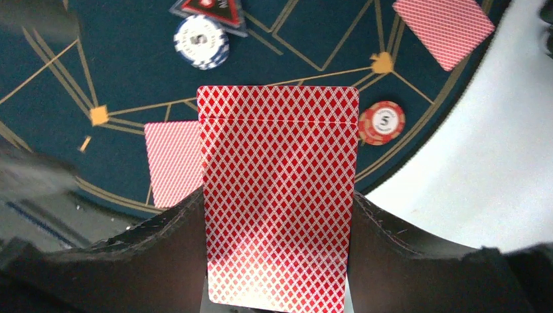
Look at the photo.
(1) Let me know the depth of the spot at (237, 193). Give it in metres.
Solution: 0.119 m.
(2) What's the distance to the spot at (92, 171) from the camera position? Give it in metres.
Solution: 0.289 m.
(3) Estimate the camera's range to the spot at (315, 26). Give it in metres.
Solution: 0.278 m.
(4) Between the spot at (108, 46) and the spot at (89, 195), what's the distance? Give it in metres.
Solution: 0.150 m.
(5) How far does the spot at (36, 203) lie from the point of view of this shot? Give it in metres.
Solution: 0.292 m.
